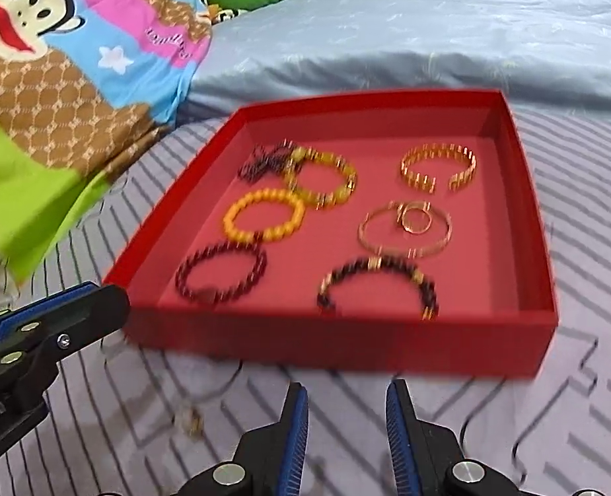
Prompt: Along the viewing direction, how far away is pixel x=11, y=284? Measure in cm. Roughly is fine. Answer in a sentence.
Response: The depth of pixel x=11, y=284 is 39 cm.

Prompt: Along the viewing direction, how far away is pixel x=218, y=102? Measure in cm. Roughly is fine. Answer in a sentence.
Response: The depth of pixel x=218, y=102 is 57 cm.

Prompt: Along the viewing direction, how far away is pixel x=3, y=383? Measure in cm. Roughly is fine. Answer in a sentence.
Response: The depth of pixel x=3, y=383 is 8 cm.

